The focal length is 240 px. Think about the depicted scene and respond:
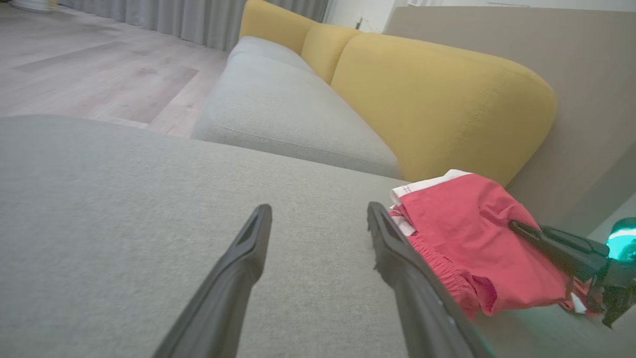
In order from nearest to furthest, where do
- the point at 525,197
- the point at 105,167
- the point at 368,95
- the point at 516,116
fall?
the point at 105,167 < the point at 516,116 < the point at 525,197 < the point at 368,95

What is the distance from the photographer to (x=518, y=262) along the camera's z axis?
22.6 centimetres

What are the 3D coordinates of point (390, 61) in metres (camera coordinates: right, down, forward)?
(0.283, -0.500, 0.937)

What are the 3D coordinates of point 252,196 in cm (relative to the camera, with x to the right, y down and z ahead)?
(-7.5, 0.7, 27.6)

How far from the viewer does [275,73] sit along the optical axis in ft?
3.257

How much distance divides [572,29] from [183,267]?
1089 mm

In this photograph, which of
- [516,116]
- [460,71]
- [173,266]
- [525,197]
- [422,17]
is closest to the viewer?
[173,266]

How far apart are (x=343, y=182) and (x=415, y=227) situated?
15.6 cm

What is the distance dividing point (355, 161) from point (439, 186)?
0.361m

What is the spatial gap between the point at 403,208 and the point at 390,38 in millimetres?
1083

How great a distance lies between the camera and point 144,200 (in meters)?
0.223

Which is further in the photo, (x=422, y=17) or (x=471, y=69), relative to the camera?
(x=422, y=17)

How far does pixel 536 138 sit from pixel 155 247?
875 millimetres

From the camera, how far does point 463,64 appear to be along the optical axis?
2.108ft

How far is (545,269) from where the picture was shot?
22.9 centimetres

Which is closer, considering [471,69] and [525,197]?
[471,69]

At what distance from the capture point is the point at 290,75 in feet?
3.519

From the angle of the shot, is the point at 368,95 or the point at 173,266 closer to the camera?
the point at 173,266

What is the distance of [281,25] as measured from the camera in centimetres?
236.0

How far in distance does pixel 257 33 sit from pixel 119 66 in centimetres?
135.0

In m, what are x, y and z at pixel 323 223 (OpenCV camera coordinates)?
(0.006, 0.037, 0.274)

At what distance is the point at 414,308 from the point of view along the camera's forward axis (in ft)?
0.215

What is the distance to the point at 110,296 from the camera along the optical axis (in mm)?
150
